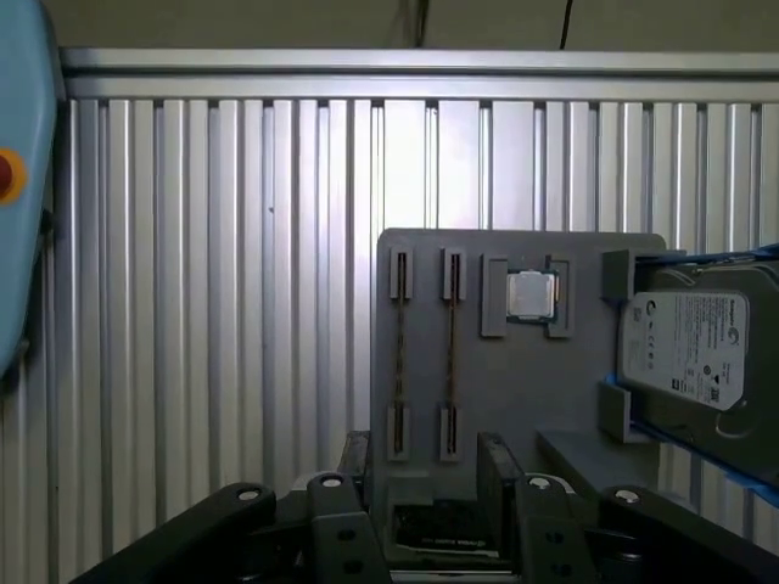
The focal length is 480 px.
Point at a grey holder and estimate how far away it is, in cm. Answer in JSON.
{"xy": [584, 444], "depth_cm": 31.9}
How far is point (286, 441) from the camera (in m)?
0.35
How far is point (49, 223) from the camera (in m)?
0.33
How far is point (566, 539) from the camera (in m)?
0.08
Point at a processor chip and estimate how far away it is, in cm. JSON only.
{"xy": [532, 296], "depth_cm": 33.2}
